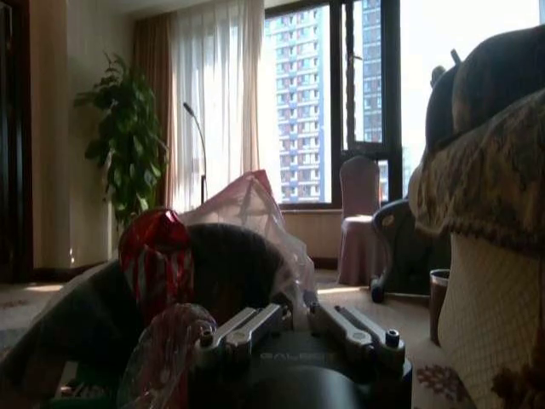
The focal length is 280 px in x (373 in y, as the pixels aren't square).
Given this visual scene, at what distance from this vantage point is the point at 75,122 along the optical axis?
274.1cm

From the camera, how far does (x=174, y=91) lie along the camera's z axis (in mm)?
3437

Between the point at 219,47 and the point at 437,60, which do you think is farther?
the point at 219,47

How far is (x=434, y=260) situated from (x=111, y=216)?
320.3cm

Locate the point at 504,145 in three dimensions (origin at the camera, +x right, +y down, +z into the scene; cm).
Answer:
(36.1, -7.6, 42.9)

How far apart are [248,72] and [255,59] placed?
0.14 m

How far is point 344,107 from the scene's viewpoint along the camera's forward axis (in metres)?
3.06

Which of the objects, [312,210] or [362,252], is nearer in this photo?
[362,252]

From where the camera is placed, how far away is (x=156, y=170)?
111.57 inches

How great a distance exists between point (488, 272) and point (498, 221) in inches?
17.45

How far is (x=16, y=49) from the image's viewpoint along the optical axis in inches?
104.86

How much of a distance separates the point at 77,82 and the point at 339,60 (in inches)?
107.55

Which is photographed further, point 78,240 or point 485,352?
point 78,240

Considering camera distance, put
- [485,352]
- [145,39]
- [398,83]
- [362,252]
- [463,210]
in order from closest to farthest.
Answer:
[463,210] → [485,352] → [362,252] → [398,83] → [145,39]

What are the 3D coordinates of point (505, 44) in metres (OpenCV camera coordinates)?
(0.724, -0.389, 0.860)

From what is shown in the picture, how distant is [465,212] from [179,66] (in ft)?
11.70

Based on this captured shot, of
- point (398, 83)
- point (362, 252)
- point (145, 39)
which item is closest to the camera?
point (362, 252)

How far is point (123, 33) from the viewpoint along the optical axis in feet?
10.80

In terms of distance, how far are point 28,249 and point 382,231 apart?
10.748 ft

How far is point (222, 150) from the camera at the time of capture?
325.7cm

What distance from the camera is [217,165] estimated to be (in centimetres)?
327.4

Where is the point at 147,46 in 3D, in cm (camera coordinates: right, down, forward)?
(-157.0, -152.4, 342.0)

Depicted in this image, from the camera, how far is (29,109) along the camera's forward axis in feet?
8.77
